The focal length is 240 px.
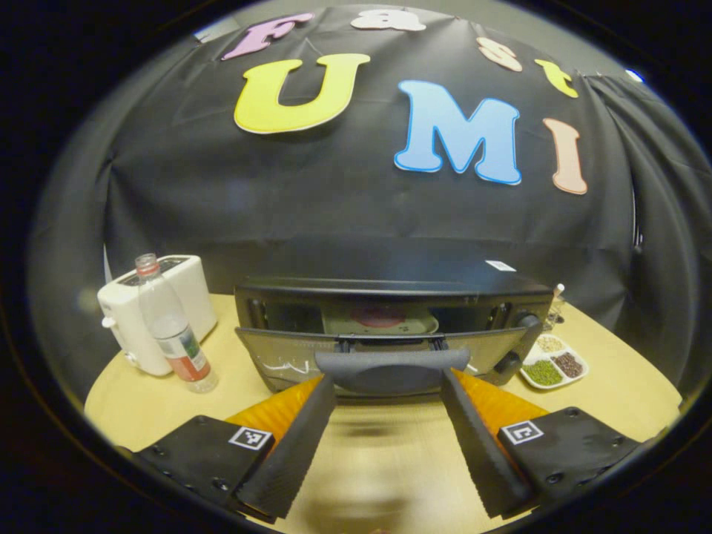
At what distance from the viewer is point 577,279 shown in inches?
22.48

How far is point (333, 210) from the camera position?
1.743 feet

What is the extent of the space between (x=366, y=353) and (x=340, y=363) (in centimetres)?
1.8

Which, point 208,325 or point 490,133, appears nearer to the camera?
point 208,325

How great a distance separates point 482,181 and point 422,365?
564mm

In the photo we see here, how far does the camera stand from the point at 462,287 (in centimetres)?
22.1

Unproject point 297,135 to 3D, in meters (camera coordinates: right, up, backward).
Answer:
(-0.147, 0.350, -0.468)

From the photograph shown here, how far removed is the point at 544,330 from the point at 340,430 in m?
0.50

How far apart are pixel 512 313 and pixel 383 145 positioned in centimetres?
48.2

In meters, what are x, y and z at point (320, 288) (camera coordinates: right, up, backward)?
(-0.033, -0.023, -0.214)

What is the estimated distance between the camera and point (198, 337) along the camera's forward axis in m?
0.38

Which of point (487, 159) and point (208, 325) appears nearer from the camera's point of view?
point (208, 325)

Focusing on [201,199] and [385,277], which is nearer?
[385,277]

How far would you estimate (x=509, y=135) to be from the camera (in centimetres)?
46.4

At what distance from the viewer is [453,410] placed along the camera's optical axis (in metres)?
0.10

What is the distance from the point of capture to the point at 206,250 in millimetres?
545

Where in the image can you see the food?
[376,317]

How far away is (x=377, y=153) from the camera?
49.3 centimetres
